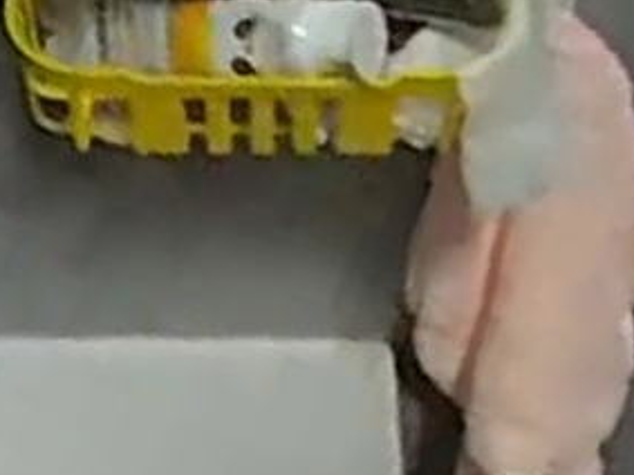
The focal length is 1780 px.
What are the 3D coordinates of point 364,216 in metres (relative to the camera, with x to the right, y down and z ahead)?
(0.021, -0.010, 0.807)

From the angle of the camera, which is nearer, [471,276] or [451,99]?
[451,99]

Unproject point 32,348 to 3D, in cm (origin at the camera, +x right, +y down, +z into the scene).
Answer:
(-14.1, 5.5, 87.9)

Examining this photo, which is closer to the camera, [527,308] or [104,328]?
[527,308]

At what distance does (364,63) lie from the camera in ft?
2.121

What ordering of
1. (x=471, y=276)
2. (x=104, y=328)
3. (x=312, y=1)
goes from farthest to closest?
(x=104, y=328)
(x=471, y=276)
(x=312, y=1)

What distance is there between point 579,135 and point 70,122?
0.712 ft

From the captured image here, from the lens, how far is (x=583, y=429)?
2.799 feet

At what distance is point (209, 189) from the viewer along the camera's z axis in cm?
79.7

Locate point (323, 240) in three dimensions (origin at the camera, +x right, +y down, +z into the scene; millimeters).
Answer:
(3, 1, 827)

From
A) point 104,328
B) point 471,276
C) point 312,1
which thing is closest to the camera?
point 312,1

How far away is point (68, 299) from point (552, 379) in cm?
23.5

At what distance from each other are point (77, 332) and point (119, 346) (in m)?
0.022

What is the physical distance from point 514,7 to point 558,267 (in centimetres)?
16.0

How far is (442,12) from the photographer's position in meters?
0.669

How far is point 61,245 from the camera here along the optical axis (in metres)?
0.840

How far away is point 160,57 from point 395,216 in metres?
0.174

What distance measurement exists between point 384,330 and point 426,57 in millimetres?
249

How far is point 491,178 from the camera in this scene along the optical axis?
0.677m

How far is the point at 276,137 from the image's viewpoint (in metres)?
0.685

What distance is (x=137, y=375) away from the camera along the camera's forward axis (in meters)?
0.898

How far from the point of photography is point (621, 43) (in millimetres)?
801
